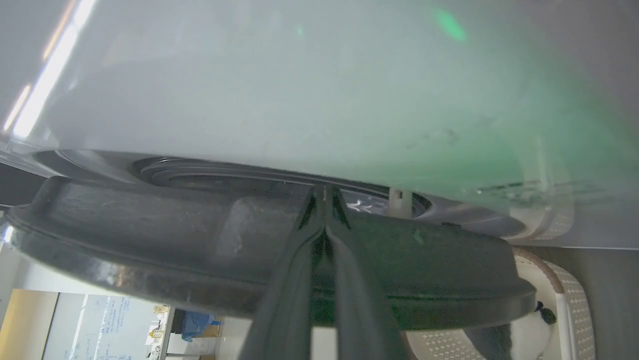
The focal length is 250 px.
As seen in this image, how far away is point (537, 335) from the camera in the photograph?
351 mm

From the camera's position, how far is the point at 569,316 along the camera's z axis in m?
0.277

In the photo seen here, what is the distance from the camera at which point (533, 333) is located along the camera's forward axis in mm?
349
